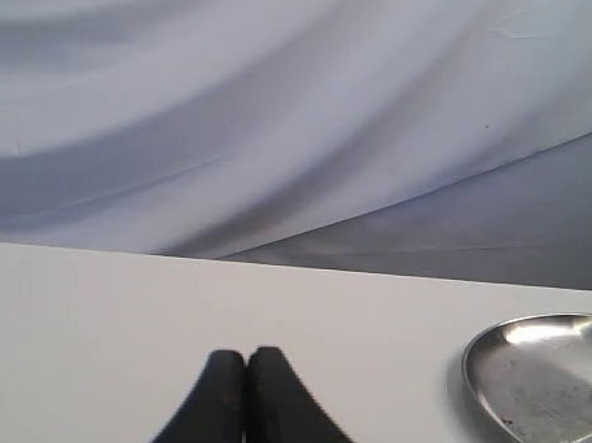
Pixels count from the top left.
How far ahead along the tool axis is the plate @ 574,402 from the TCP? Roughly 29.1 cm ahead of the tips.
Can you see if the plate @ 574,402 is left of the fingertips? No.
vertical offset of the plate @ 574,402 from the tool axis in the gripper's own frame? Shift 19.1 cm down.
